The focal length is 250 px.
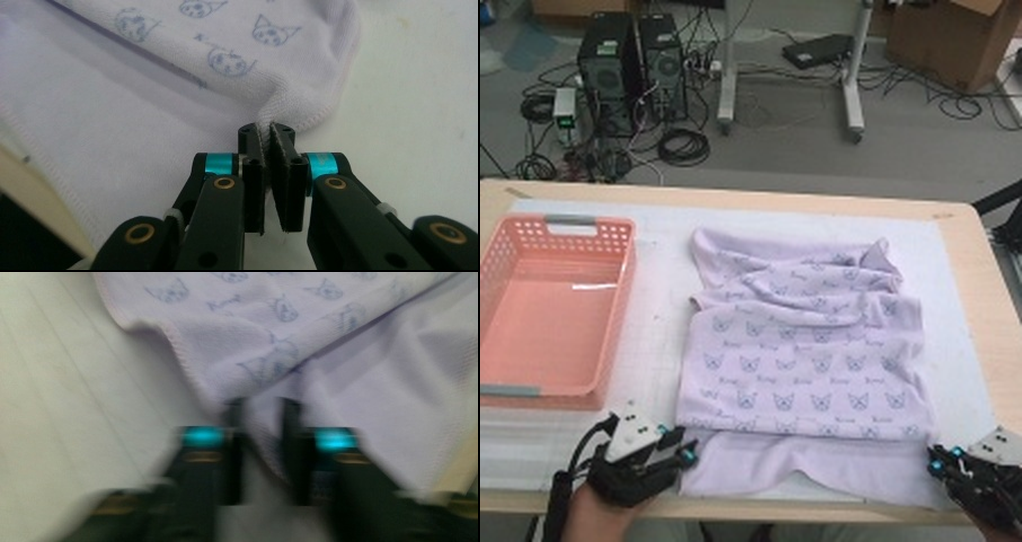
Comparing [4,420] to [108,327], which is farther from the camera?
[108,327]

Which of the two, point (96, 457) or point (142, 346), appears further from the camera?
point (142, 346)

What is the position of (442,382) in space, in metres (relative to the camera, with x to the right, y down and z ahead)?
(0.112, -0.013, 0.134)

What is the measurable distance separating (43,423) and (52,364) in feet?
0.119

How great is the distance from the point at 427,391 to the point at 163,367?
0.140 meters

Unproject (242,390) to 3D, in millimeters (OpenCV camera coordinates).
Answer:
(2, -7, 106)

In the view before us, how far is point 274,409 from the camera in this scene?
0.104 metres

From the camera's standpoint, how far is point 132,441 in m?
0.107

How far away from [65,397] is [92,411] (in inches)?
0.65

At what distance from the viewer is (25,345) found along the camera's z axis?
0.430 feet

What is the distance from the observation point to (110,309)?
0.143m

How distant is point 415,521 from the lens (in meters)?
0.051

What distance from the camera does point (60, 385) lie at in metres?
0.119

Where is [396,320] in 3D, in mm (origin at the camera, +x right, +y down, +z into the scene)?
(108, -59, 166)

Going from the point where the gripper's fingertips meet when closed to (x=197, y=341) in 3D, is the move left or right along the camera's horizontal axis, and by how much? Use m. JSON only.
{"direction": "left", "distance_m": 0.030}

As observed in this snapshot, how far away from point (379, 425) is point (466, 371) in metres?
0.080

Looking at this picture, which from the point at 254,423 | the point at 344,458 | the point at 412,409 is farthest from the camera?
the point at 412,409

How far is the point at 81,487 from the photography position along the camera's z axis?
0.307 feet

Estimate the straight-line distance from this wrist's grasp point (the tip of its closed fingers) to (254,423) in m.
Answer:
0.016

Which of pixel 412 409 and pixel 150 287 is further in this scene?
pixel 150 287

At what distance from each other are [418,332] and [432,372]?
0.040 m

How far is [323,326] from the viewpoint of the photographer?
140 millimetres

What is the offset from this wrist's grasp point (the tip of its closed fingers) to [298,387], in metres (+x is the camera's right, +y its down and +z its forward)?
(0.019, -0.017, 0.006)

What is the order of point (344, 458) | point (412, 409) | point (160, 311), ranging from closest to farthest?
1. point (344, 458)
2. point (412, 409)
3. point (160, 311)

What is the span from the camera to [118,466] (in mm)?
100

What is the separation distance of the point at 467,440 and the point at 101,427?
0.537ft

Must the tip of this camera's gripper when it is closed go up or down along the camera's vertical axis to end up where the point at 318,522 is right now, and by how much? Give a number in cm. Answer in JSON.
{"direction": "down", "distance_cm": 3.6}
